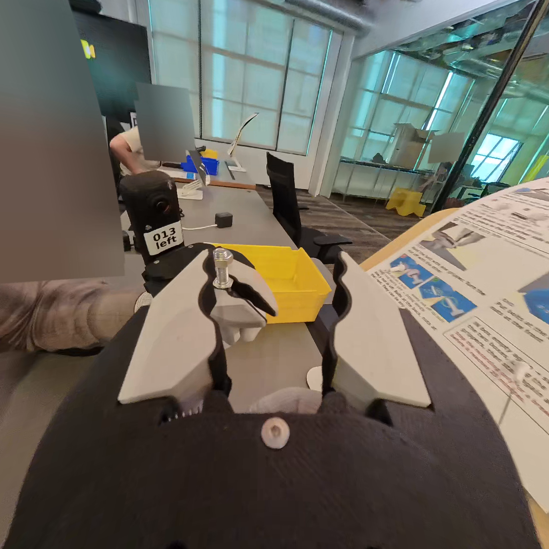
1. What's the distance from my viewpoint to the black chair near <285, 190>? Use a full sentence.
As far as I can tell, the black chair near <285, 190> is 50.6 inches from the camera.
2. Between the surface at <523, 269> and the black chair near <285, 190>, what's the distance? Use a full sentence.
The distance of the surface at <523, 269> from the black chair near <285, 190> is about 45.2 inches.
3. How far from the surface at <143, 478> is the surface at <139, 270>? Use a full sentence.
The straight-line distance between the surface at <139, 270> and the surface at <143, 478> is 26.9 inches.
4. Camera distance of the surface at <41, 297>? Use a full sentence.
The photo places the surface at <41, 297> at a depth of 13.6 inches.
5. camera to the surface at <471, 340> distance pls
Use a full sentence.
From the viewpoint of this photo, the surface at <471, 340> is 9.7 inches away.
